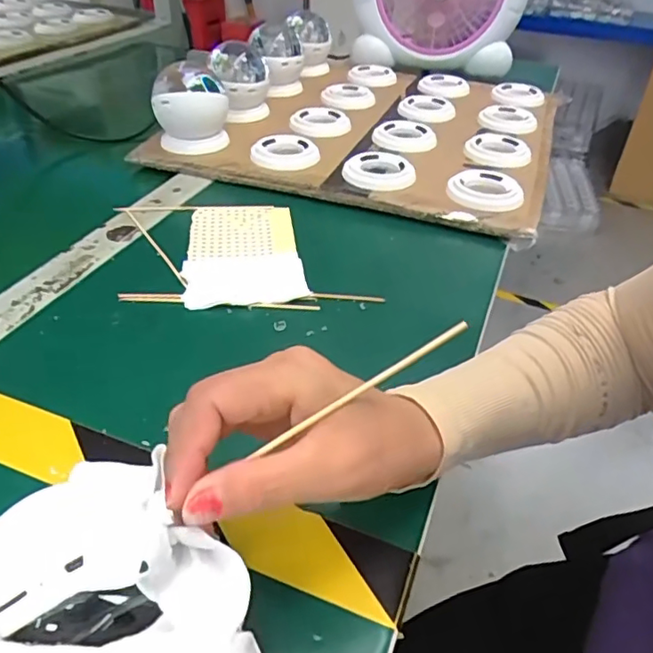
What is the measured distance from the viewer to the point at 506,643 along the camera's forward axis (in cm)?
42.7

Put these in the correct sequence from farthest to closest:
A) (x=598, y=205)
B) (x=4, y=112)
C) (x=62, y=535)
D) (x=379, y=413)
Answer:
(x=598, y=205) > (x=4, y=112) > (x=379, y=413) > (x=62, y=535)

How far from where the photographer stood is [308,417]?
0.713ft

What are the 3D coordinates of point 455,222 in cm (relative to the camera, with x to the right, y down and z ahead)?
(11.9, -9.6, 53.0)

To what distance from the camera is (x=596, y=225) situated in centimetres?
239.9

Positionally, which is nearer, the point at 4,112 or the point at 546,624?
the point at 546,624

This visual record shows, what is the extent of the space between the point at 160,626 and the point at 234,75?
65.1 cm

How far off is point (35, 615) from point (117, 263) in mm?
335

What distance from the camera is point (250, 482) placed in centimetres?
19.9

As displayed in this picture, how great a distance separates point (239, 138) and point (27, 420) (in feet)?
1.517

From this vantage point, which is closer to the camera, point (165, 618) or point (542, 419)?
point (165, 618)

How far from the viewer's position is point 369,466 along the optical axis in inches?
8.60

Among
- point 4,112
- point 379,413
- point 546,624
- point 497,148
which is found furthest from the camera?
point 4,112

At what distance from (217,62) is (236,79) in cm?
2.8

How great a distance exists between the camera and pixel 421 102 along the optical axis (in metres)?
0.773

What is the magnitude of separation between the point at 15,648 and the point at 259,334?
0.256 m

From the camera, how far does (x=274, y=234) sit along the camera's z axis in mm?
513

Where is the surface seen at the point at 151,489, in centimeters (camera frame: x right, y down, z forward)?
(-6.5, 6.1, 21.4)

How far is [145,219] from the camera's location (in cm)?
54.3

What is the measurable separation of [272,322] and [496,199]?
0.269 meters

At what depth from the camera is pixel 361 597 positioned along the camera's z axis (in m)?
0.259

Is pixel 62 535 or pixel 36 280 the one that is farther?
pixel 36 280

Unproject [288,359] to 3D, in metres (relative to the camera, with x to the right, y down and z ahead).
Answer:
(-0.014, 0.013, 0.218)
